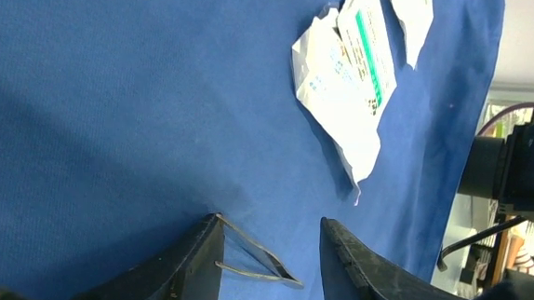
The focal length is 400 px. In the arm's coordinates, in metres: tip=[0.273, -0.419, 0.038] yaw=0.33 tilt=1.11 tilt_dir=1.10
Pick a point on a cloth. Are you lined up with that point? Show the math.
Cloth: pixel (94, 116)
Spot straight below the gripper: (236, 215)
Gap right in the image ≈ -0.058 m
Gap up in the image ≈ 0.041 m
Image right, in the arm's axes = (cos(yaw), sin(yaw)) = (cos(0.33), sin(0.33)) = (0.946, 0.324)
Image up, in the arm's axes = (-sin(yaw), cos(yaw)) = (-0.324, 0.946)
Move = gap right · image right + gap up · image up = -0.058 · (0.946, 0.324) + 0.041 · (-0.324, 0.946) = (-0.068, 0.020) m
Goal = tip + move = (0.273, -0.419) + (-0.068, 0.020) = (0.205, -0.399) m
Length of the move = √((-0.068)² + 0.020²) = 0.071 m
Lined up (within 0.02 m)? 0.071 ≥ 0.02, so no
